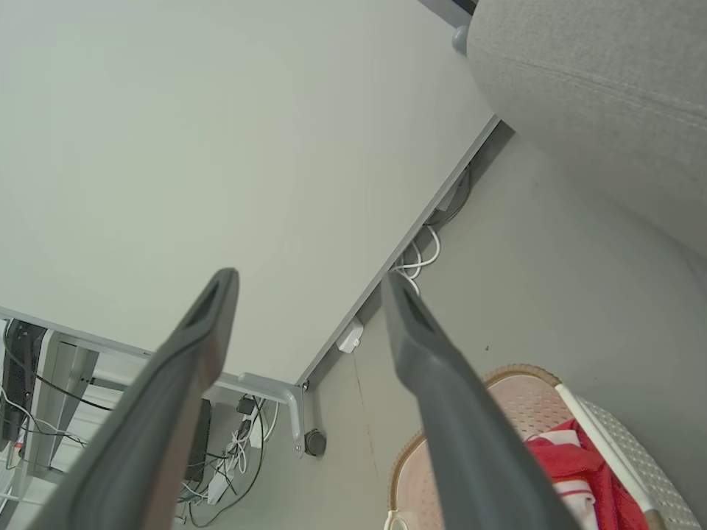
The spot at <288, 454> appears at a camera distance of 1.122 m.
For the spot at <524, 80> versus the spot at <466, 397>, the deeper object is the spot at <524, 80>.
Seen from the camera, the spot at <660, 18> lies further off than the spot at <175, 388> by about 0.124 m.
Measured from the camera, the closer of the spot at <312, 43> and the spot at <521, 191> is the spot at <312, 43>.
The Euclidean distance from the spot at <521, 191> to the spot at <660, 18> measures 0.555 m.
